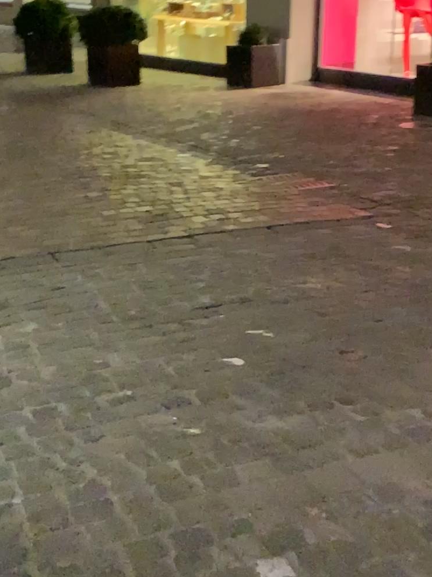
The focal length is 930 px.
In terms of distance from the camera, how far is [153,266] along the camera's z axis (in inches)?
167

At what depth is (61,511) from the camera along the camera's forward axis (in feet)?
7.72

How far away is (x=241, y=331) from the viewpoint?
137 inches

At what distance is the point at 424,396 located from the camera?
2.93 m

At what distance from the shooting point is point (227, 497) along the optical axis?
2.38 meters

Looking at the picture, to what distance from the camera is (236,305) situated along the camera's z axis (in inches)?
148

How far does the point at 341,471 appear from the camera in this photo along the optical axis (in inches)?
98.1

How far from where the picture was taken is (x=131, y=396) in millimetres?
2952

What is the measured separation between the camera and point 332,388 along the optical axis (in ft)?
9.84
